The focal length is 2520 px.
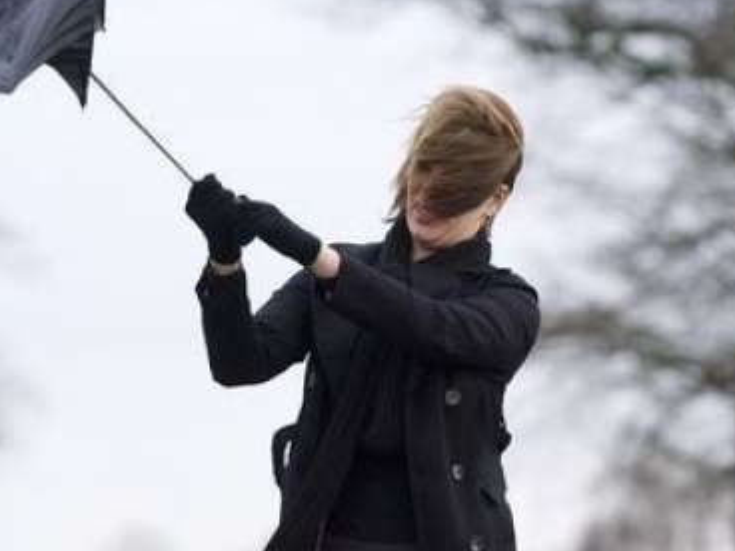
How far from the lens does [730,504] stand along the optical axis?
28029 millimetres

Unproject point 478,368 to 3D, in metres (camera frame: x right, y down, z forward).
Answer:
(0.21, 0.18, 4.78)

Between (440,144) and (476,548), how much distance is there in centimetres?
76

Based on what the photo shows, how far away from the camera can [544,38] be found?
24.1m

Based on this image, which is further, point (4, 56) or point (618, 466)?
point (618, 466)

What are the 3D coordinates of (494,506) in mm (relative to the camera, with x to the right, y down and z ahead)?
(243, 442, 4817)

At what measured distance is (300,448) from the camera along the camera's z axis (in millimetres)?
4791

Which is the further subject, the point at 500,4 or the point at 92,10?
the point at 500,4

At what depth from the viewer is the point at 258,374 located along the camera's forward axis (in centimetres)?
479

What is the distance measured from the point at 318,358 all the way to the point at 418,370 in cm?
22

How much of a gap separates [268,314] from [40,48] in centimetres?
69

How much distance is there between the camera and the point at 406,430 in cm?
470

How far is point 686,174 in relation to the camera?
24.8 m

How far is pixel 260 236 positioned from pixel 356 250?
1.74 ft

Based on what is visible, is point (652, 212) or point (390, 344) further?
point (652, 212)

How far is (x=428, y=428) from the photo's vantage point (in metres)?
4.69

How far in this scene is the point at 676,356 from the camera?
24403 millimetres

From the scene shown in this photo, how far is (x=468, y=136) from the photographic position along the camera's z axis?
186 inches

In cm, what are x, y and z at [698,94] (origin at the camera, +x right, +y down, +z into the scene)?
(318, -174, 2426)

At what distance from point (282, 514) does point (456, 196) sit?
69 centimetres

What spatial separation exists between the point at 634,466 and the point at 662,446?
0.39m
